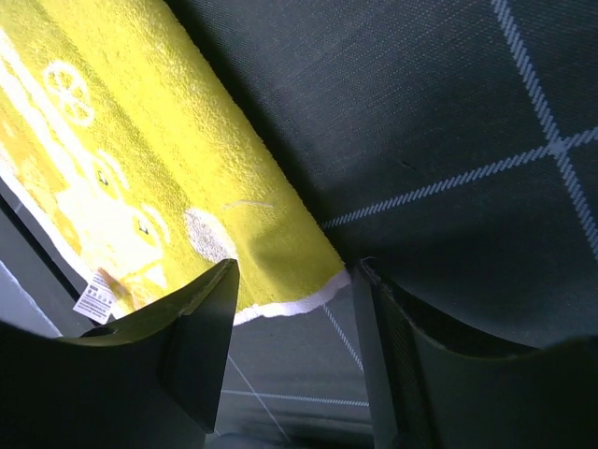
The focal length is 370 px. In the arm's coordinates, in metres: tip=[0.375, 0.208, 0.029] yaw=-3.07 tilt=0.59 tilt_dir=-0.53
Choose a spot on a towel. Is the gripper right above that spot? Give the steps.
Towel: pixel (148, 178)
Spot straight below the gripper: (293, 268)
Error right in the picture ≈ -0.088 m
Error up in the picture ≈ 0.017 m
Picture right, in the arm's axes = (cos(yaw), sin(yaw)) = (cos(-3.07), sin(-3.07)) = (-0.997, -0.072)
Picture up, in the arm's axes = (-sin(yaw), cos(yaw)) = (0.072, -0.997)
Move = error right × picture right + error up × picture up = -0.088 × (-0.997, -0.072) + 0.017 × (0.072, -0.997) = (0.089, -0.011) m
Target = tip + move = (0.375, 0.208) + (0.089, -0.011) = (0.464, 0.197) m
Distance to move = √(0.089² + (-0.011)²) = 0.090 m
Lined up (within 0.02 m)? 0.090 ≥ 0.02, so no
